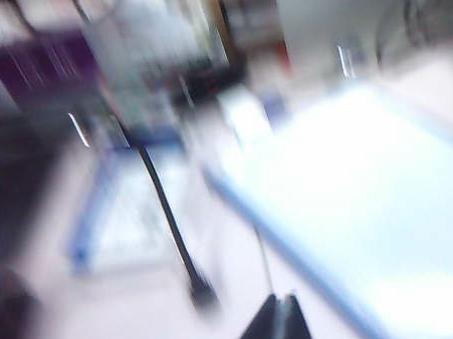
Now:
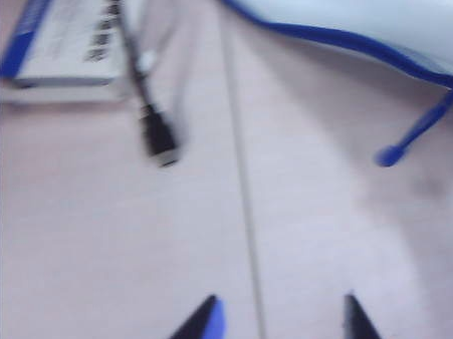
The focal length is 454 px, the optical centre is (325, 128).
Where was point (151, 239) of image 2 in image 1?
out of view
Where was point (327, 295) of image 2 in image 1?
out of view
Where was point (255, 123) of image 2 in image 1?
[285, 274]
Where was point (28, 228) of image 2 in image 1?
out of view
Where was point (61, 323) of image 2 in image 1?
out of view
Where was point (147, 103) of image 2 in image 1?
[192, 273]
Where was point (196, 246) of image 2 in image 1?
out of view
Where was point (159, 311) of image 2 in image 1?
out of view
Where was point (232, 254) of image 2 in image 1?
out of view
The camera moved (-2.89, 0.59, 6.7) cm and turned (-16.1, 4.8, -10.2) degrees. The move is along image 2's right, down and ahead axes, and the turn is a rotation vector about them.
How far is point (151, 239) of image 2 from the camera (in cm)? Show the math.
Match in image 1: out of view, so can't triangulate
Estimated depth ≈ 30.2 cm
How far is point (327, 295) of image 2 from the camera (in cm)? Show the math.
Match in image 1: out of view, so can't triangulate
Estimated depth ≈ 28.8 cm
